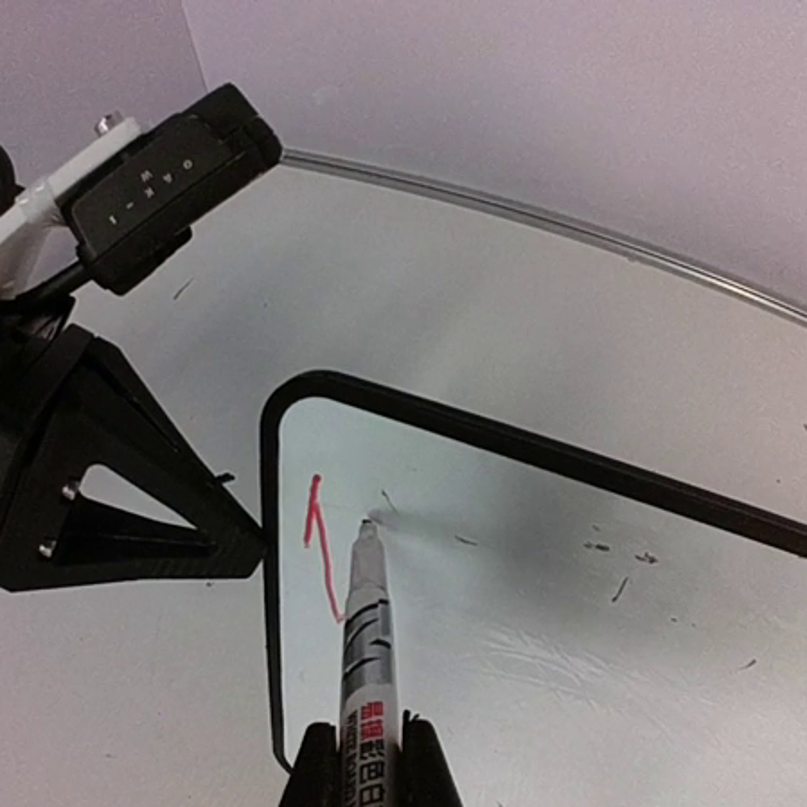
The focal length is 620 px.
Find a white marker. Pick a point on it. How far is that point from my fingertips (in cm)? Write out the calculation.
Where the fingertips would meet: at (387, 744), depth ≈ 9.4 cm
White marker: at (363, 629), depth ≈ 11.7 cm
Forward = object depth − fingertip depth = 11.7 − 9.4 = 2.3 cm
Right of the fingertips ≈ -0.4 cm
Down from the fingertips ≈ -1.3 cm
Straight-line distance = √(forward² + right² + down²) = √(2.3² + (-0.4)² + (-1.3)²) = 2.7 cm
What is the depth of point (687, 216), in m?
0.445
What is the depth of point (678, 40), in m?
0.338
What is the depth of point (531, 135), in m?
0.472
